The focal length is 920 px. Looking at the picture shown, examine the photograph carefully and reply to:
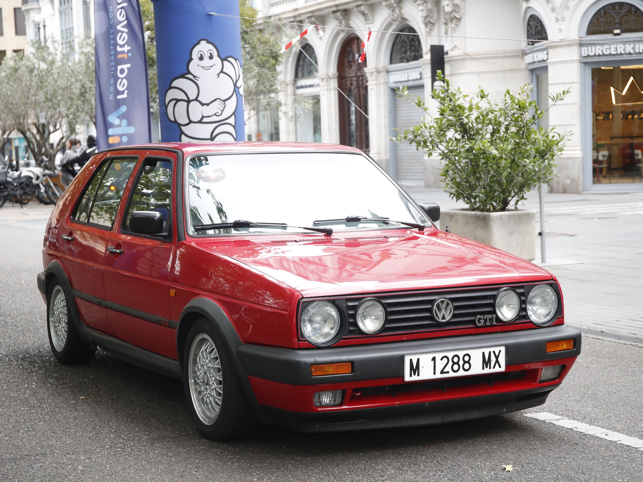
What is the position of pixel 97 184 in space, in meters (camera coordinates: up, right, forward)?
(0.38, -1.51, 6.21)

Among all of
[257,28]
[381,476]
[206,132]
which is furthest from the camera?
[257,28]

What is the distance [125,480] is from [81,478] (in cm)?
21

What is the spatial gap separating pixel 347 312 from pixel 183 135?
320 inches

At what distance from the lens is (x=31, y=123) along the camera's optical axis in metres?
37.1

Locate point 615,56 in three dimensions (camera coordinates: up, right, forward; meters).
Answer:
(4.74, 7.53, 23.48)

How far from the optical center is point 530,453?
4.28 m

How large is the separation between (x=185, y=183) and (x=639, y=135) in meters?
20.9

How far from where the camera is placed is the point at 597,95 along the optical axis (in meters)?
24.0

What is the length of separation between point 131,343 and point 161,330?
509mm

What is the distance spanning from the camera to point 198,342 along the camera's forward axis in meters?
4.59

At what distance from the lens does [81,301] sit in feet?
19.7

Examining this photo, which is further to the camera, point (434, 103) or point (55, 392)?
point (434, 103)

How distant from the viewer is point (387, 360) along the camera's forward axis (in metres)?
4.01

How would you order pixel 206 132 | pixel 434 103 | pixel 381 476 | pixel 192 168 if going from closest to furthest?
1. pixel 381 476
2. pixel 192 168
3. pixel 206 132
4. pixel 434 103

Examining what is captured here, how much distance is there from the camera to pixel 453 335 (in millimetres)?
4227

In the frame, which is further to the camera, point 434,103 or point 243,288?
point 434,103

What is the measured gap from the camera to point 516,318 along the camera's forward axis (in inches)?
172

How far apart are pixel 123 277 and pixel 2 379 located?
1.38 meters

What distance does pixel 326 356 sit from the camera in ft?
13.0

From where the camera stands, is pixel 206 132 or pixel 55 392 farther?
pixel 206 132

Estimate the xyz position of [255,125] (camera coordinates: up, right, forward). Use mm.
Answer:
(4980, -2869, 39614)

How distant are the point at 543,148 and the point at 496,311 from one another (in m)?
6.43
